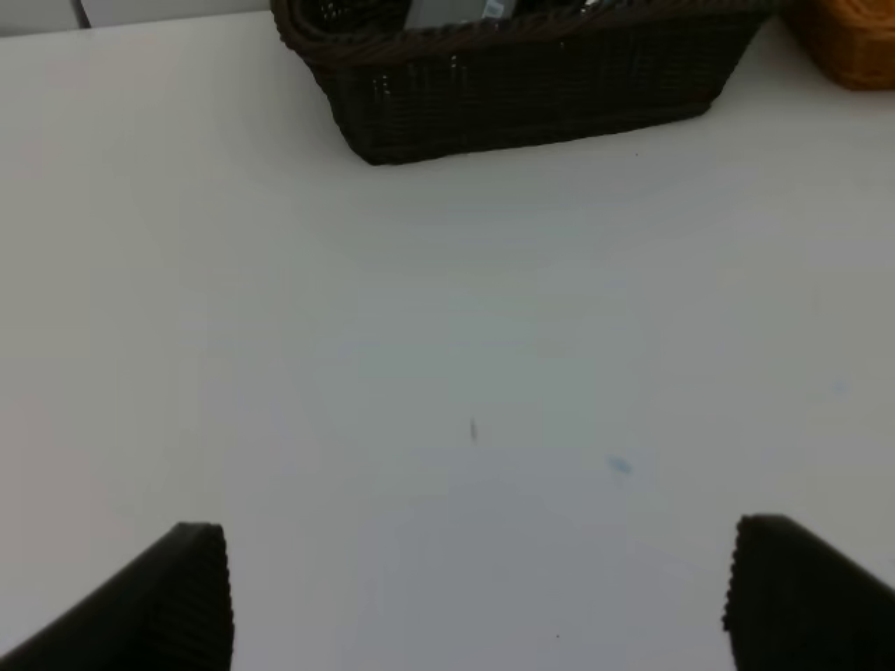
How far should the fingers shift up or down, in the wrist frame, to be in line with the dark basket at x=551, y=73? Measure in cm.
=> up by 2.3
What direction, left or right, puts the gripper in line with the dark basket at x=551, y=73?
=> right
Along the gripper's forward direction, how far do the fingertips have left to the dark basket at x=551, y=73? Measure in cm. Number only.
=> 43.0
